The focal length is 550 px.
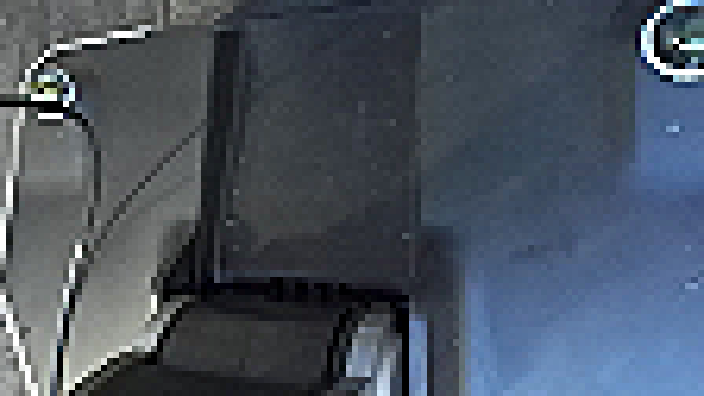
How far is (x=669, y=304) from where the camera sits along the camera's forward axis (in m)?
0.365

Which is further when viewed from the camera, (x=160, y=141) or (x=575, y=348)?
(x=160, y=141)

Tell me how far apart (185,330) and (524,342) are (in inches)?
9.21

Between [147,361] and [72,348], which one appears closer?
[147,361]

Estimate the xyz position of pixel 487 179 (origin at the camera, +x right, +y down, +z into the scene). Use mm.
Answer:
(98, -14, 405)

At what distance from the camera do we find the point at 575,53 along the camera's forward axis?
395 millimetres

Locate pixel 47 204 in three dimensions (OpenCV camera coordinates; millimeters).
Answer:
(-301, 6, 524)

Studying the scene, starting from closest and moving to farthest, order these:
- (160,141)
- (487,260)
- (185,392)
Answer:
1. (185,392)
2. (487,260)
3. (160,141)

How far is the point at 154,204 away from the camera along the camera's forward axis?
0.488 metres

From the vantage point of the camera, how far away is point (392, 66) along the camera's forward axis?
478 millimetres

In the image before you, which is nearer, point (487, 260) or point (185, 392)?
point (185, 392)

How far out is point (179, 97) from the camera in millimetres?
493

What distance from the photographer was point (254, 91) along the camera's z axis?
1.689 ft

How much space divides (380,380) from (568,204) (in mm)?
176

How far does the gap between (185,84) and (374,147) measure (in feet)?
0.605

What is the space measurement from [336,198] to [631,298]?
0.227 metres

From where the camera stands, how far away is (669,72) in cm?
37.1

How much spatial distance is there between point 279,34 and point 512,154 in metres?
0.254

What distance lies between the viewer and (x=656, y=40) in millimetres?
370

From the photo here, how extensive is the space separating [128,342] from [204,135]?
195mm

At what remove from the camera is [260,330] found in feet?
1.211

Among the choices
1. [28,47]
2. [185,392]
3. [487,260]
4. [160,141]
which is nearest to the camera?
[185,392]

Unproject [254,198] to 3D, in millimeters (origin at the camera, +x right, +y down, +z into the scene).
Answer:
(-88, 0, 490)
